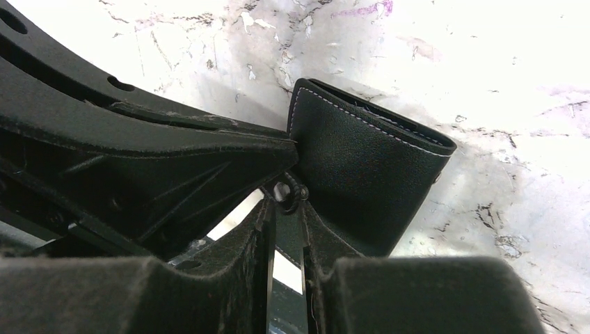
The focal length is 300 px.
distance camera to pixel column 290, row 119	6.0 inches
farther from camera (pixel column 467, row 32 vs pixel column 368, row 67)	pixel column 368, row 67
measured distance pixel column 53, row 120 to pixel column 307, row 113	3.8 inches
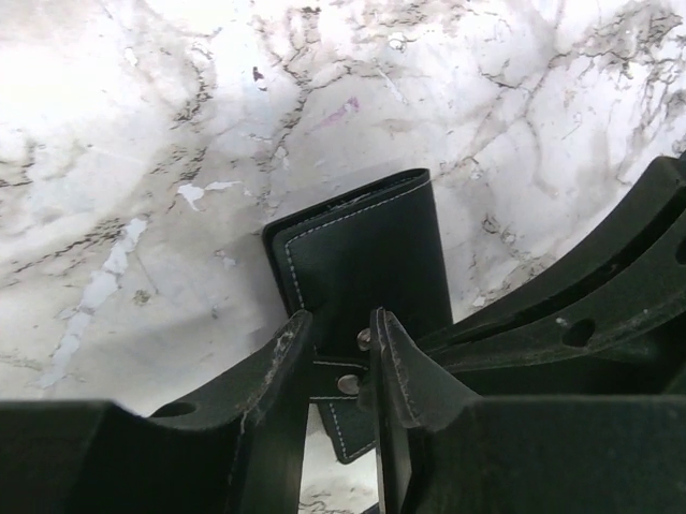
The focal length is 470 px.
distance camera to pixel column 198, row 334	6.7 inches
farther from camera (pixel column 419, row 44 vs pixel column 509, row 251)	pixel column 509, row 251
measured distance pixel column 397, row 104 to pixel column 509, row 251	4.2 inches
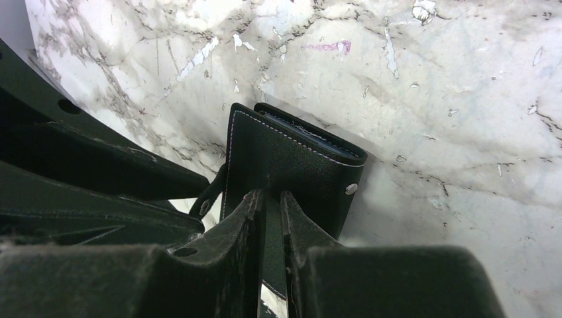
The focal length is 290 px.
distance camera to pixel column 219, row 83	7.4 inches
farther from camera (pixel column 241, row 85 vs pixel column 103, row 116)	pixel column 103, row 116
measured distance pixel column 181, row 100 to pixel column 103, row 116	7.4 inches
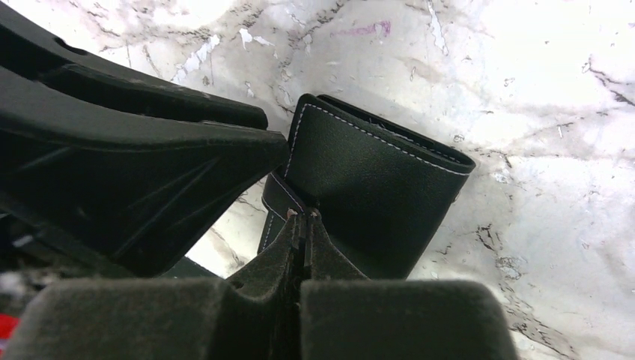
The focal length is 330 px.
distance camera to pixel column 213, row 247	9.4 inches
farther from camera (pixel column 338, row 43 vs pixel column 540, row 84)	pixel column 338, row 43
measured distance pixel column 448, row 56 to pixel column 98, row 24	8.4 inches
